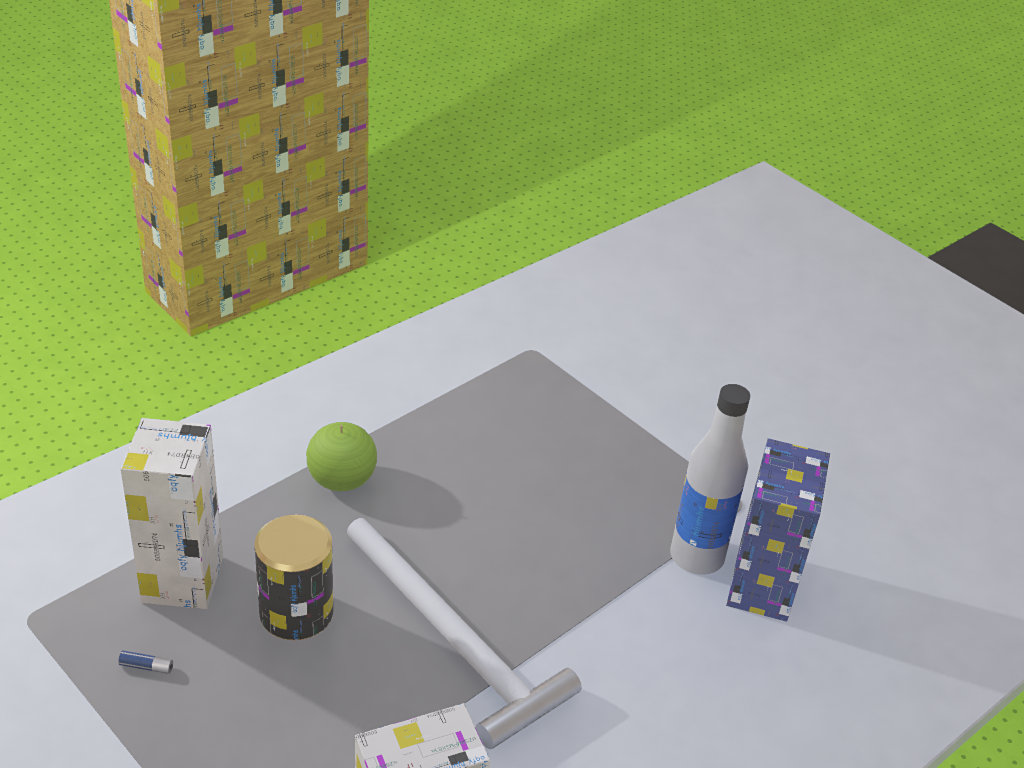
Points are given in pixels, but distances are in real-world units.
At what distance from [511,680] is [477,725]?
0.189ft

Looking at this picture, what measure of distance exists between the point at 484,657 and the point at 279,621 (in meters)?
0.204

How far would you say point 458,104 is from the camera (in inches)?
148.83

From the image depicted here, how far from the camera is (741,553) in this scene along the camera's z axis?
4.589 ft

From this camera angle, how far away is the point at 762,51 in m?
4.156

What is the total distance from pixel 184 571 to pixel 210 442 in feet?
0.441

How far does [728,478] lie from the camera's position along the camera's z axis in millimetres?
1391

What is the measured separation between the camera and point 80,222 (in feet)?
10.600

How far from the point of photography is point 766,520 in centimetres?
136.1

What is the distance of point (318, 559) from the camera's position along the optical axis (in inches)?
51.76

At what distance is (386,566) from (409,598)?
44mm

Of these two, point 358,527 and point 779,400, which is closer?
point 358,527

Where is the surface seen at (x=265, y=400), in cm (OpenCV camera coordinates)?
(-29.4, 2.0, 164.5)

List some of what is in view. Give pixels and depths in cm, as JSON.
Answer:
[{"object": "box", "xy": [778, 529], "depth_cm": 136.4}, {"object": "bottle", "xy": [713, 488], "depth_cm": 139.8}]

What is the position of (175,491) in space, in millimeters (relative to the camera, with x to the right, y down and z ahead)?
(-314, 100, 1289)

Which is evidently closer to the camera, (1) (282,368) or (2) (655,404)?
(2) (655,404)

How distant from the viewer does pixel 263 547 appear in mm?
1319

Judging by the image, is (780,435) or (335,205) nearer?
(780,435)
